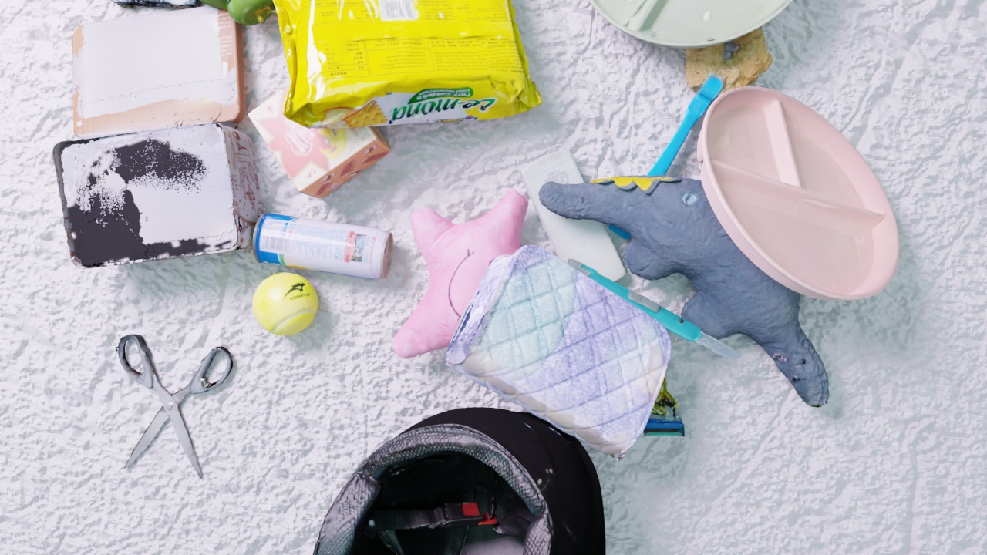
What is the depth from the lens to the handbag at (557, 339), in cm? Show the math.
Edges: (473, 296), (656, 398)
Real size across the line of sight ≈ 19.5 cm
Apparent size = √((656 − 473)² + (398 − 296)²) = 210 px
Focal length ≈ 710 px
Depth = focal length × real size / apparent size = 710 × 19.5 / 210 = 65.9 cm
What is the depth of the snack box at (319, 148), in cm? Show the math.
Edges: (282, 91), (345, 183)
Real size across the line of sight ≈ 11.3 cm
Apparent size = √((345 − 282)² + (183 − 91)²) = 112 px
Depth = focal length × real size / apparent size = 710 × 11.3 / 112 = 71.6 cm
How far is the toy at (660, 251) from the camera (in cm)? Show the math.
Edges: (547, 183), (824, 404)
Real size across the line of sight ≈ 34.7 cm
Apparent size = √((824 − 547)² + (404 − 183)²) = 354 px
Depth = focal length × real size / apparent size = 710 × 34.7 / 354 = 69.6 cm
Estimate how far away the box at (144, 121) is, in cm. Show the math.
Edges: (159, 13), (159, 260)
Real size across the line of sight ≈ 25.2 cm
Apparent size = 260 − 13 = 247 px
Depth = focal length × real size / apparent size = 710 × 25.2 / 247 = 72.4 cm
